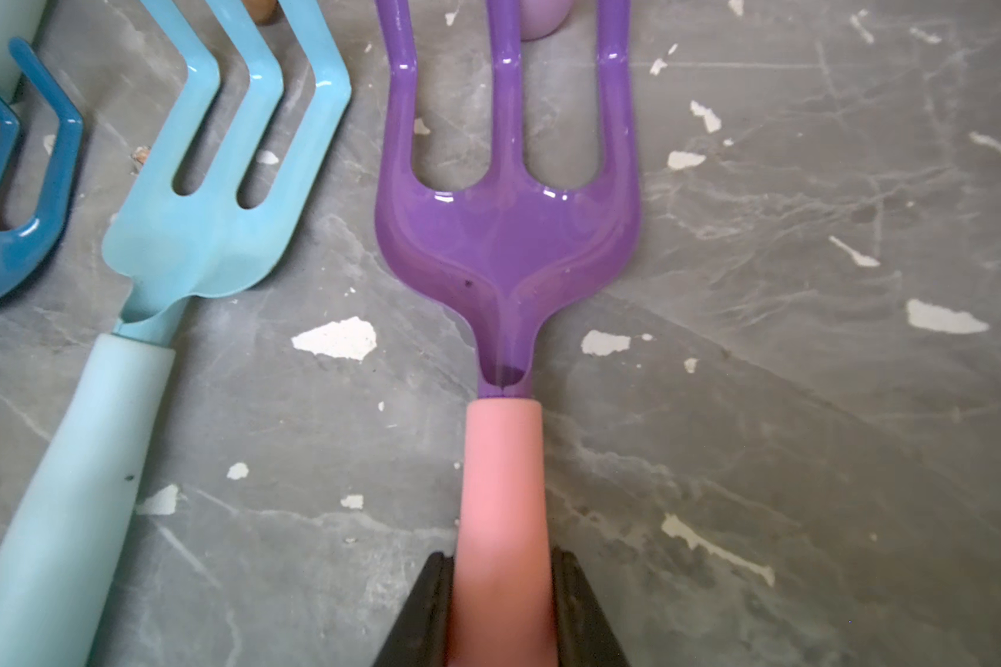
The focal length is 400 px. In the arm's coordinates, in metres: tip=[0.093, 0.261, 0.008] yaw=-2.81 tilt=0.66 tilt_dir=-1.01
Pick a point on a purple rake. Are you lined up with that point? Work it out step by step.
Purple rake: pixel (507, 237)
Spot straight below the gripper: (491, 574)
Error right in the image ~ 0.004 m
Error up in the image ~ 0.079 m
Image right, in the arm's axes = (cos(yaw), sin(yaw)) = (cos(-2.81), sin(-2.81)) = (-0.946, -0.326)
Image up, in the arm's axes = (-sin(yaw), cos(yaw)) = (0.326, -0.946)
Move = error right * image right + error up * image up = 0.004 * (-0.946, -0.326) + 0.079 * (0.326, -0.946) = (0.022, -0.076) m
Goal = tip + move = (0.093, 0.261) + (0.022, -0.076) = (0.115, 0.185) m
Length of the move = sqrt(0.022**2 + (-0.076)**2) = 0.079 m
Lined up (within 0.02 m)? 0.079 >= 0.02, so no
